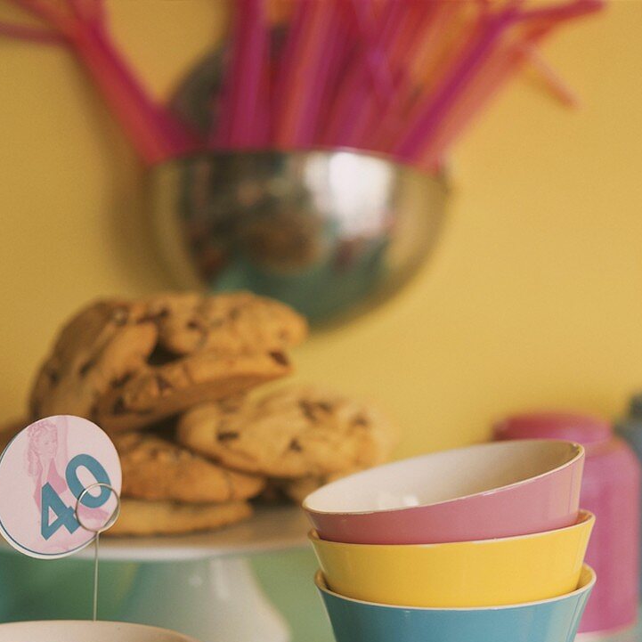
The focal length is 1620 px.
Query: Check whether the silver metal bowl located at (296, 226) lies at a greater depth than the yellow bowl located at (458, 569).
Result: yes
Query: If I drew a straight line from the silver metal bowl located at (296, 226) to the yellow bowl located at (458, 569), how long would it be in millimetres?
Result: approx 459mm
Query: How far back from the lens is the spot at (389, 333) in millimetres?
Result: Approximately 1238mm.
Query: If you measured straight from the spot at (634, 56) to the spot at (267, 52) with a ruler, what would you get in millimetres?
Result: About 262mm, straight-line.
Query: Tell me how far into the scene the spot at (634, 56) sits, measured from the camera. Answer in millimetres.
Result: It's roughly 1154mm from the lens.
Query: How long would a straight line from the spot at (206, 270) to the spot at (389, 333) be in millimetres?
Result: roughly 167mm
